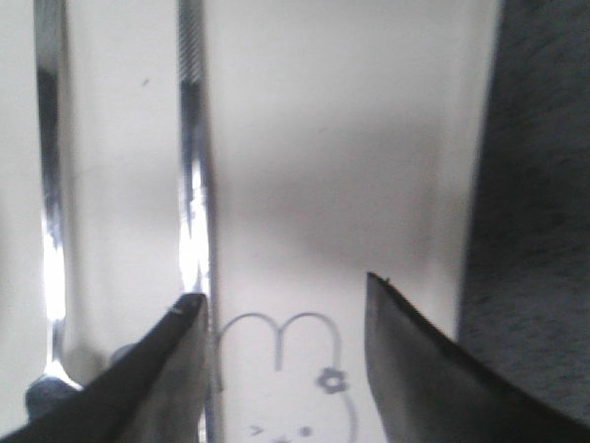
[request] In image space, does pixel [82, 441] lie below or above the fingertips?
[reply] below
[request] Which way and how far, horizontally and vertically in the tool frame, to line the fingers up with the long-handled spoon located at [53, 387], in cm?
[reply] 8.6 centimetres to the left, 5.8 centimetres down
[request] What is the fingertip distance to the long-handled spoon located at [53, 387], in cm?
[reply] 11.2 centimetres
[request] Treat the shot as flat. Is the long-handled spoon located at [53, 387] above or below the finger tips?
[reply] below
